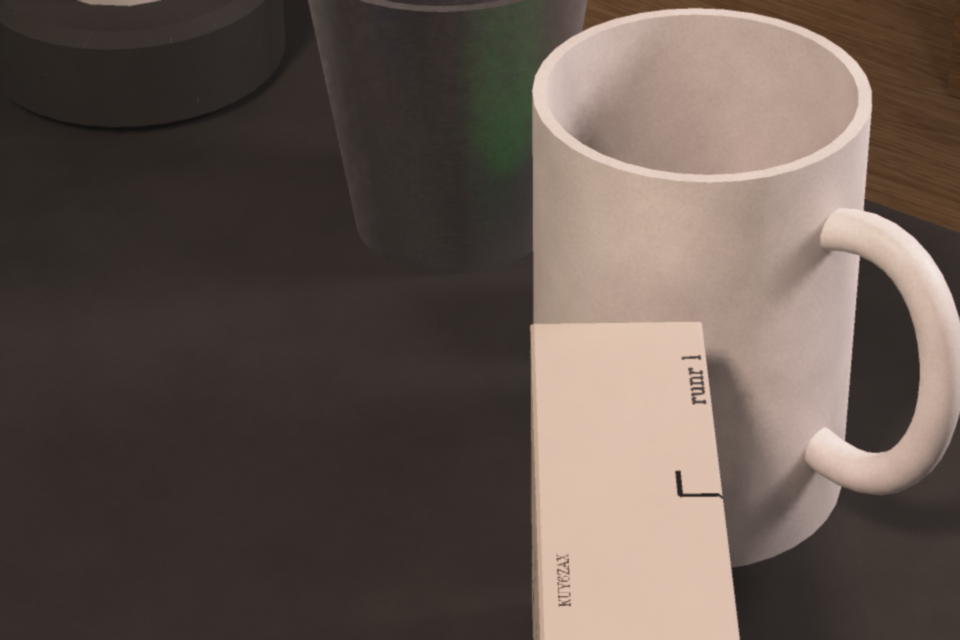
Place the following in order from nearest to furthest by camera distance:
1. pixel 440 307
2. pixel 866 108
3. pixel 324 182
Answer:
pixel 866 108 < pixel 440 307 < pixel 324 182

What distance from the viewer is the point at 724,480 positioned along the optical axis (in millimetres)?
632

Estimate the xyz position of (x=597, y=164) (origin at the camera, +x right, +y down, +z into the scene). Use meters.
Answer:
(0.026, -0.034, 0.591)

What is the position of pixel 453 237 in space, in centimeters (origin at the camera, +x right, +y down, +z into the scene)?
(-0.7, -2.3, 74.3)

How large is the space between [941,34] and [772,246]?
2149mm

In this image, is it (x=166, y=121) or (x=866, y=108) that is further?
(x=166, y=121)

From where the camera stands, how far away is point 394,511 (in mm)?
668

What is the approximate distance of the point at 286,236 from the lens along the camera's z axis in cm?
76.9

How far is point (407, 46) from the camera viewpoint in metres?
0.699

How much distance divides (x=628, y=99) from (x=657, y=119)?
11 mm

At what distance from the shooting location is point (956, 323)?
0.594 metres

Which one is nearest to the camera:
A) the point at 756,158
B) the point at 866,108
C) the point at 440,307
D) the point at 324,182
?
the point at 866,108

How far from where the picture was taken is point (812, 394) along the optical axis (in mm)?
629

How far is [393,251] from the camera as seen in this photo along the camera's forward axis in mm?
754

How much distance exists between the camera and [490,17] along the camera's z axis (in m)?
0.693

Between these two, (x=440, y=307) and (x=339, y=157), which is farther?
(x=339, y=157)

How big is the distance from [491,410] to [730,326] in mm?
112

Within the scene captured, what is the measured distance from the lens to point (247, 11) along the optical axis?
813 millimetres

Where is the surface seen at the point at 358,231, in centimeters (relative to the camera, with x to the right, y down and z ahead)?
(-3.5, -2.6, 77.0)

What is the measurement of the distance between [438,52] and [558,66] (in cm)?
7.8

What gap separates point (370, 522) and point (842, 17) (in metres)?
2.125

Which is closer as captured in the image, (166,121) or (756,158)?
(756,158)

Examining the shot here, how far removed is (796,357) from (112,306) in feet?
0.706
